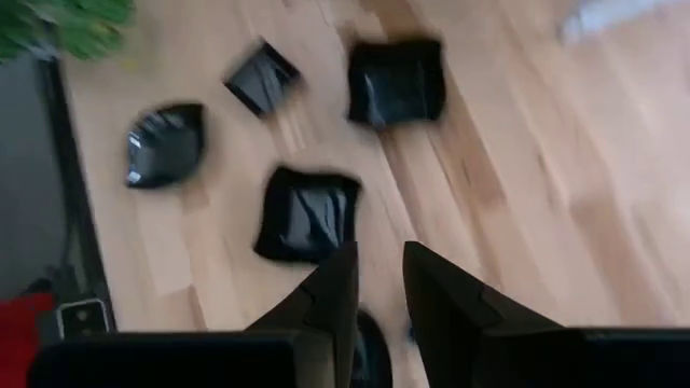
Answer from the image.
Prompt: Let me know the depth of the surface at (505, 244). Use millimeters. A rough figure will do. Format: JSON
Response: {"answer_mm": 308}

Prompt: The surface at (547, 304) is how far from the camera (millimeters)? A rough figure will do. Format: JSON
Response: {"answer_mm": 295}

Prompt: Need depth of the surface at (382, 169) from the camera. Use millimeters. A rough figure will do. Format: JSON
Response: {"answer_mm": 335}

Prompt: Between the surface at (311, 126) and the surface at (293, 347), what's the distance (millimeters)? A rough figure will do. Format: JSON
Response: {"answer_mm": 331}

